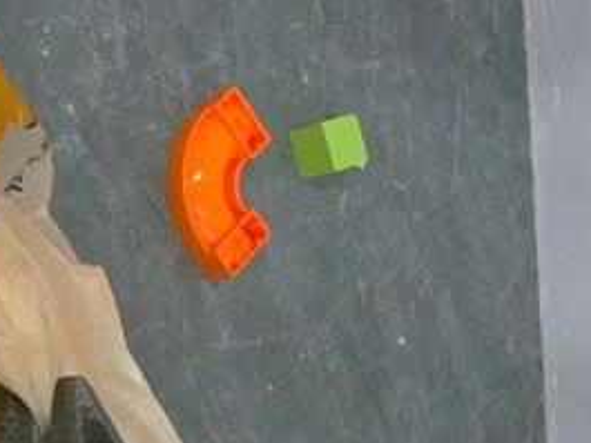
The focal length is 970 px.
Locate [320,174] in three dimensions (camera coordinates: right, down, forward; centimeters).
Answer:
(1.0, -2.3, 51.4)

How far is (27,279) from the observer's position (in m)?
0.13

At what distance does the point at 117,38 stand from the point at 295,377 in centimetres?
18.4

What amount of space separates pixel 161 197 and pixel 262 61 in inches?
3.84

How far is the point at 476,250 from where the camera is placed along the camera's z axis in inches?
23.35

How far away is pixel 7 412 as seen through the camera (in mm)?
118

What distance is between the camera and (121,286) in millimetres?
418

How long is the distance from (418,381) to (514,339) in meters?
0.09

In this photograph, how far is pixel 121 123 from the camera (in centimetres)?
43.1

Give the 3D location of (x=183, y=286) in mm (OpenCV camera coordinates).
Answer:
(-52, 30, 444)

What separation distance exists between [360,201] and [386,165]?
30 mm

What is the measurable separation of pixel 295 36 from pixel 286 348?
0.16 meters

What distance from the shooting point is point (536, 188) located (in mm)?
639

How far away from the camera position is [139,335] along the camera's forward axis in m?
0.42

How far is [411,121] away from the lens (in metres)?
0.57

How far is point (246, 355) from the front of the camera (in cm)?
46.4

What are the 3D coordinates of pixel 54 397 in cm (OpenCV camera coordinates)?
(-3.2, 2.4, 12.7)

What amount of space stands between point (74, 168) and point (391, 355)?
211 mm
